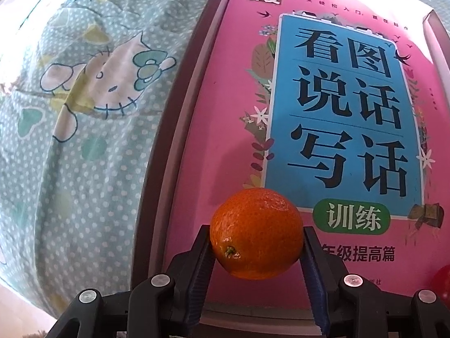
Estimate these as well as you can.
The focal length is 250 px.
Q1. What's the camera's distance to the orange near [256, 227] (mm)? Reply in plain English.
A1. The orange near [256, 227] is at a depth of 93 mm.

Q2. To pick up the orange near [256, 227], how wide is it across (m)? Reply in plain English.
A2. In reality, the orange near [256, 227] is 0.038 m wide.

